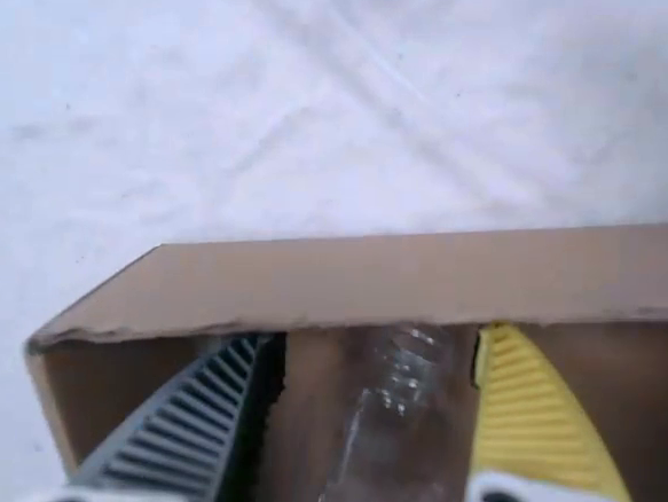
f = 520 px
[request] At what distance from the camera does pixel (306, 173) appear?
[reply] 5.4 in
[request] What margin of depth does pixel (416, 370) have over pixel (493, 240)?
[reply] 0.8 in
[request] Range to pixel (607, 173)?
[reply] 4.9 in
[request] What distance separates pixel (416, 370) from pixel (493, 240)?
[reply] 1.8 in
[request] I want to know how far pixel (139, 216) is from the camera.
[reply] 5.9 in
